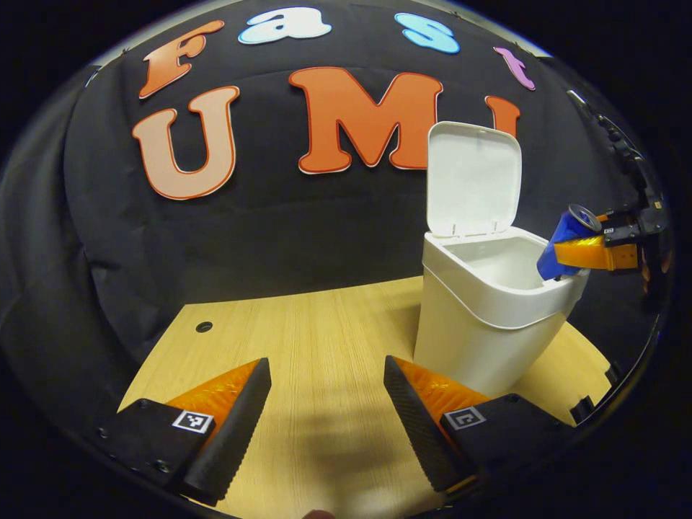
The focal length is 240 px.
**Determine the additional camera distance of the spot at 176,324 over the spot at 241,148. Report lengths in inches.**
4.9

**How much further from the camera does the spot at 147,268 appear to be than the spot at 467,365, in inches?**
11.9

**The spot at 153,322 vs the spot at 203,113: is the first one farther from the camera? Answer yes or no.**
yes

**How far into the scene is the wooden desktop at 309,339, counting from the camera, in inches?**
21.6

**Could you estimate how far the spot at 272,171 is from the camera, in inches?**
19.9

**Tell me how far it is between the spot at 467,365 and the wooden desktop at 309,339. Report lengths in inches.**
15.9

